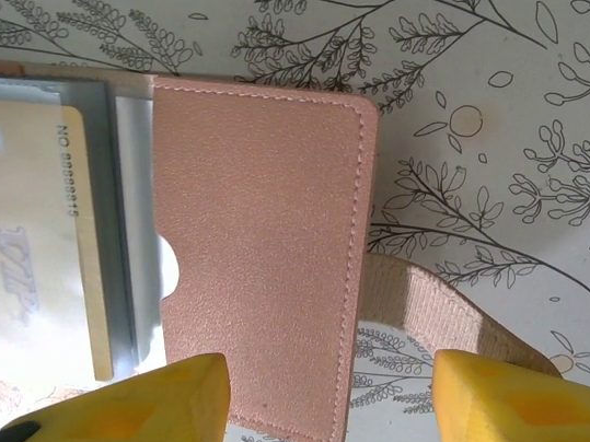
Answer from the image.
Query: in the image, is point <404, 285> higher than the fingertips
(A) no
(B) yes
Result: (B) yes
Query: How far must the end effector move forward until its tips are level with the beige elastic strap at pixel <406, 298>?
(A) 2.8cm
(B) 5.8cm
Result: (A) 2.8cm
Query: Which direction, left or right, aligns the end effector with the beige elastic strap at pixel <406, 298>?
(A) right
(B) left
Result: (A) right
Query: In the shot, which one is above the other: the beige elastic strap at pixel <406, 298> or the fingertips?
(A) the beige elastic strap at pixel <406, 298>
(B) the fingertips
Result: (A) the beige elastic strap at pixel <406, 298>
